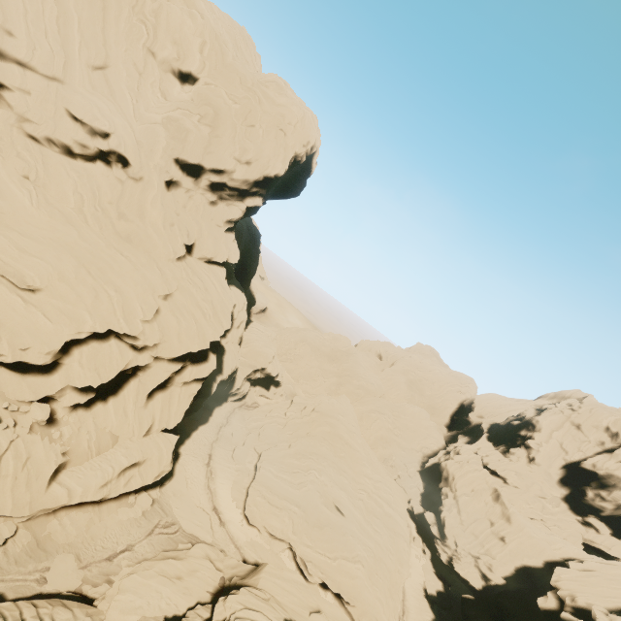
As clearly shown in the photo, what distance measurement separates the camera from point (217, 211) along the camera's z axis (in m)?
34.2

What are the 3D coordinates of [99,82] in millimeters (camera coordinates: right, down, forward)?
(-18755, -20221, 27594)

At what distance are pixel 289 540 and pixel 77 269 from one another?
35649 mm

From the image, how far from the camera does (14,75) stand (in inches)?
914

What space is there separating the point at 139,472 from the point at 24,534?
816cm

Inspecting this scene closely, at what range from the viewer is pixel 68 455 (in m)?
23.3

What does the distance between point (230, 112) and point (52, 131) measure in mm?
15153

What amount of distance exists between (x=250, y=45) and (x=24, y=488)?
6459 centimetres

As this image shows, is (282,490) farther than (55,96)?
Yes

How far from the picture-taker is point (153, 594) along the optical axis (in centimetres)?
1927

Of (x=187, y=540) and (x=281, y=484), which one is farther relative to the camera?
(x=281, y=484)

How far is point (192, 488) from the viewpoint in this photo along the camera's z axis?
117ft

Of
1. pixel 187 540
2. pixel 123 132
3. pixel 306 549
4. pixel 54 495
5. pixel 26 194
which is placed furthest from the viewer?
pixel 306 549

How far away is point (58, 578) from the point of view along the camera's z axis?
20562mm

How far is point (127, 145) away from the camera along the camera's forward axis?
27.1 metres

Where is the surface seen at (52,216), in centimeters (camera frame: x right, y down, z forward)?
(-2052, -746, 2473)

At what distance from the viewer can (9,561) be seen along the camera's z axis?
19250 mm

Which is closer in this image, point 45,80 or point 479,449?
point 45,80

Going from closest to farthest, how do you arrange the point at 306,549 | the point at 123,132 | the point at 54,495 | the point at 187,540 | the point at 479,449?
the point at 54,495, the point at 123,132, the point at 187,540, the point at 306,549, the point at 479,449

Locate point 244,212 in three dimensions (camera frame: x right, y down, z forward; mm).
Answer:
(-7693, -11287, 35938)

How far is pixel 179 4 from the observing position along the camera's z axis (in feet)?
107

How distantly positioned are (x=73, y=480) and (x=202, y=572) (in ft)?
38.4

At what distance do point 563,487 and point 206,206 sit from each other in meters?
69.4
